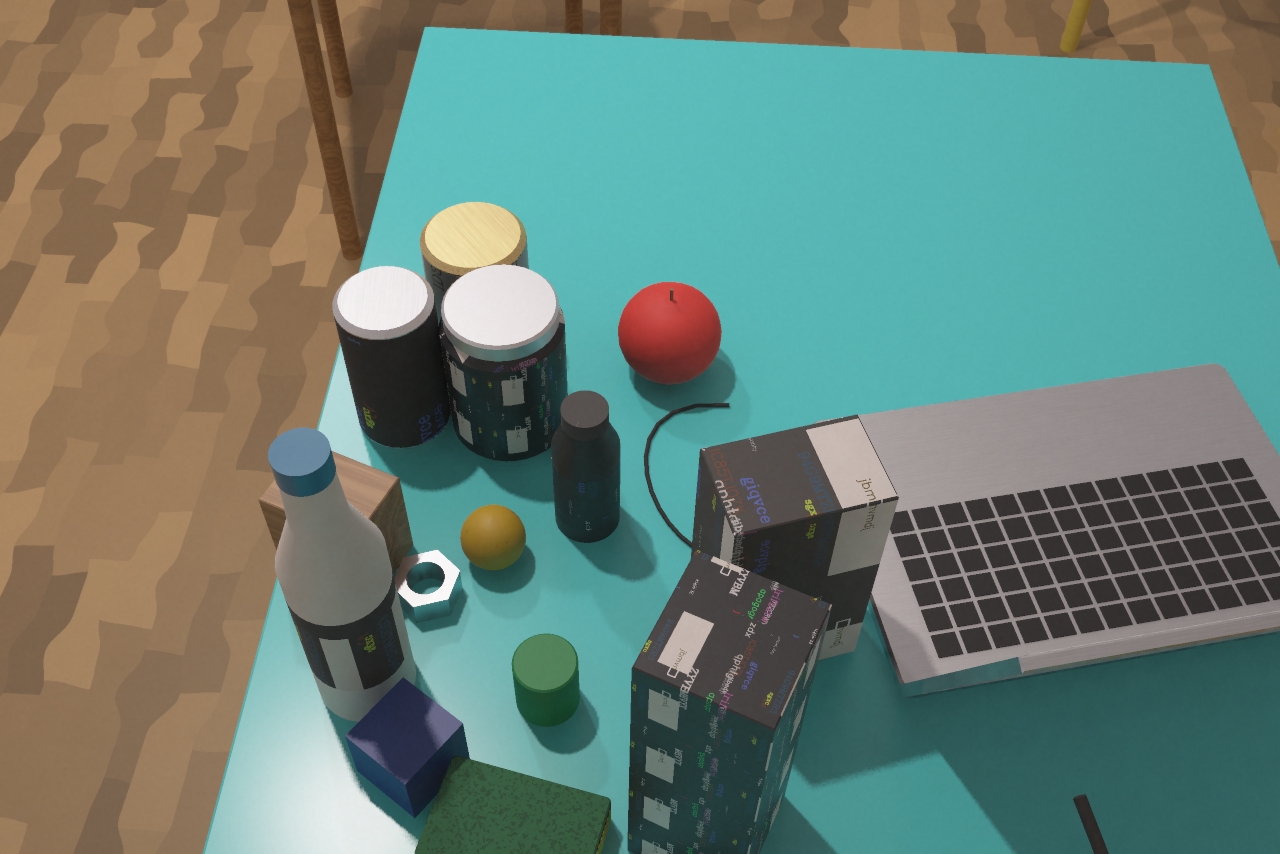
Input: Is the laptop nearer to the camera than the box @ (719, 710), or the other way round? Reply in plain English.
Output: Out of the box @ (719, 710) and the laptop, closest to the camera is the box.
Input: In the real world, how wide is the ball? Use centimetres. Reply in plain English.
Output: The ball is roughly 4.2cm across.
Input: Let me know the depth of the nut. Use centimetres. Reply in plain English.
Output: The nut appears at a camera distance of 86.4cm.
